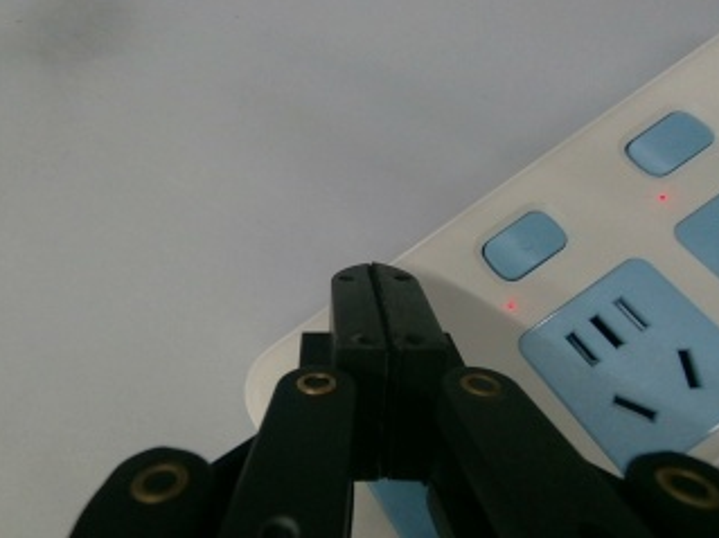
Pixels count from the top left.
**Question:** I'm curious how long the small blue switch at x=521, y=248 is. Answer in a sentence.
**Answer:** Along its longest axis, the small blue switch at x=521, y=248 measures 1.8 centimeters.

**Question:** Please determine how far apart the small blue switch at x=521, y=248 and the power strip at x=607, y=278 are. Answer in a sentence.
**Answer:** From the small blue switch at x=521, y=248 to the power strip at x=607, y=278 it is 1.8 centimeters.

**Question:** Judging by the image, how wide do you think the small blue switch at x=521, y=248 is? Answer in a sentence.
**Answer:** From the image, the width of the small blue switch at x=521, y=248 is estimated at 1.1 centimeters.

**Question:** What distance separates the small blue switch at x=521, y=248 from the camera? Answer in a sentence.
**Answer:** The camera is separated from the small blue switch at x=521, y=248 by 11.1 centimeters.

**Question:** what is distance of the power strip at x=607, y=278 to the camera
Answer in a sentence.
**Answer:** The camera is separated from the power strip at x=607, y=278 by 10.5 centimeters.

